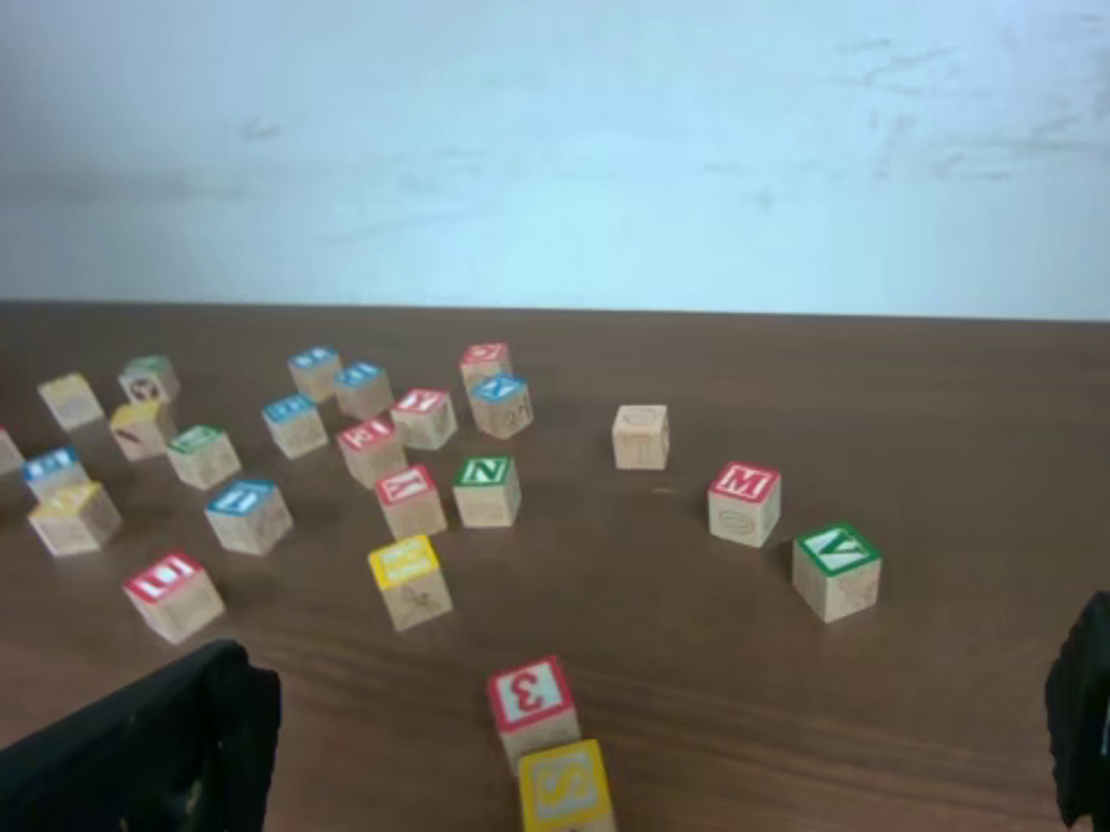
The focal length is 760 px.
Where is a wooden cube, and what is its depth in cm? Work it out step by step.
Position in the image: (406, 566)
Edges: (396, 544), (426, 620)
Size in the image = √((426 − 396)² + (620 − 544)²) = 82 px
True size ≈ 4.2 cm
Distance from the camera = focal length × true size / size in the image = 760 × 4.2 / 82 = 38.9 cm
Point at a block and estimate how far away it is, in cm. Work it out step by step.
Position in the image: (747, 485)
Edges: (745, 464), (745, 543)
Size in the image = 543 − 464 = 79 px
True size ≈ 4.3 cm
Distance from the camera = focal length × true size / size in the image = 760 × 4.3 / 79 = 41.4 cm
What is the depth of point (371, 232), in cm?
71.1
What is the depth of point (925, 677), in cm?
32.8
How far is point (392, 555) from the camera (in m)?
0.388
